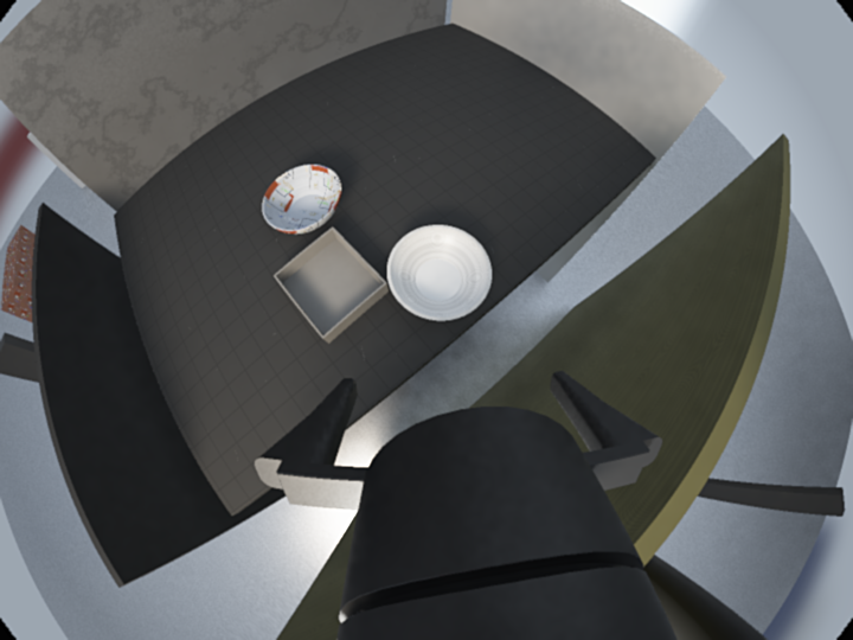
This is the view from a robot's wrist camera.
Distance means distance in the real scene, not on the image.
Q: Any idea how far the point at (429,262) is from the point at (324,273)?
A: approximately 167 mm
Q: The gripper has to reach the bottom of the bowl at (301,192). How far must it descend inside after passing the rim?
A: approximately 47 mm
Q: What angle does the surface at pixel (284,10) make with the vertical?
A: approximately 0°
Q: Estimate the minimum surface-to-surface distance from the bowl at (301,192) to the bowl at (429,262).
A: approximately 119 mm
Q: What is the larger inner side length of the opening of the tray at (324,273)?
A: approximately 127 mm
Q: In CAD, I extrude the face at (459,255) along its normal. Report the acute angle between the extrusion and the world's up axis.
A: approximately 38°
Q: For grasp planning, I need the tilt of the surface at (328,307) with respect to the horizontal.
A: approximately 0°
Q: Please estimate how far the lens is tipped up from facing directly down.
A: approximately 16°
